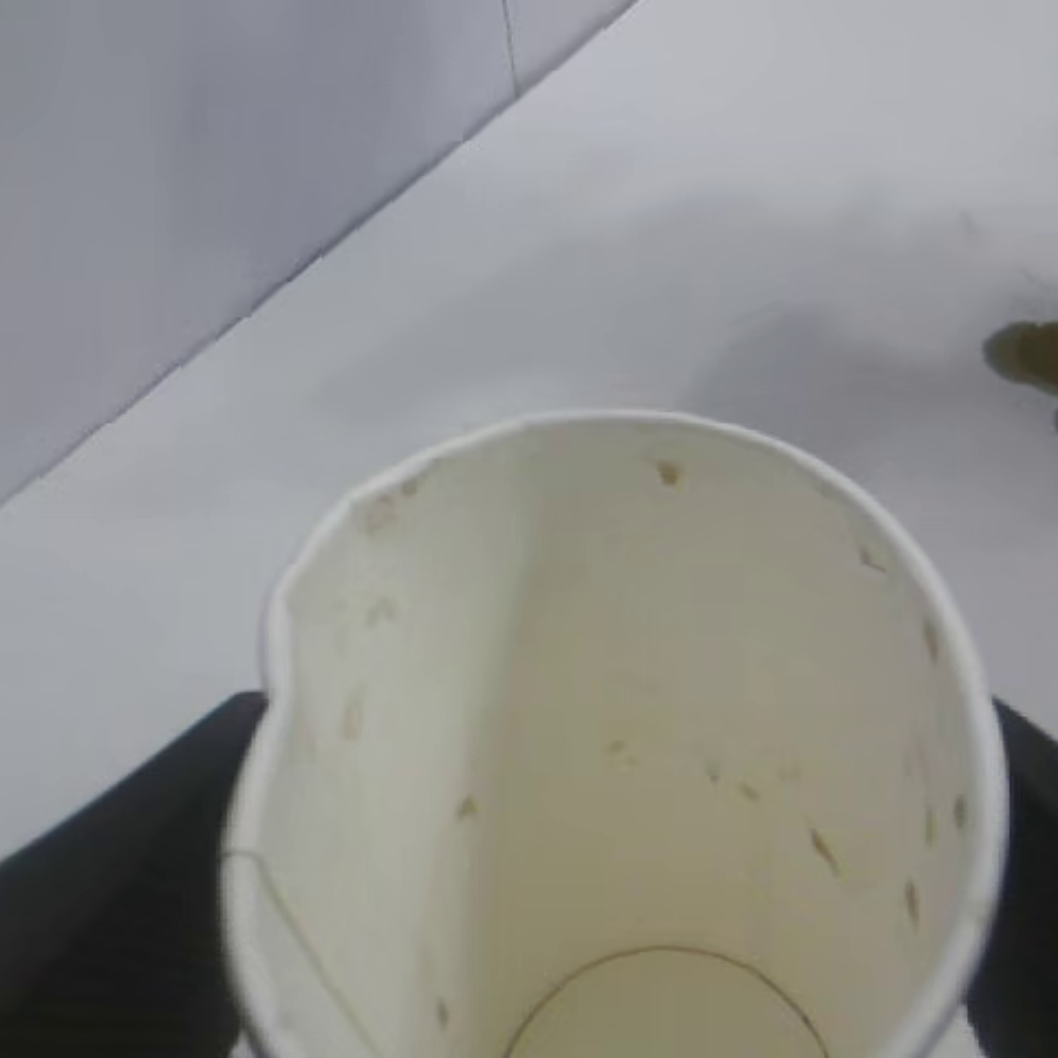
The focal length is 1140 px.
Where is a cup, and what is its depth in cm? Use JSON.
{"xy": [607, 596], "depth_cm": 13.4}
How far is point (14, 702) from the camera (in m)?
0.309
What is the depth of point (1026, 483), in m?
0.317
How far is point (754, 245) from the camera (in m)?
0.403
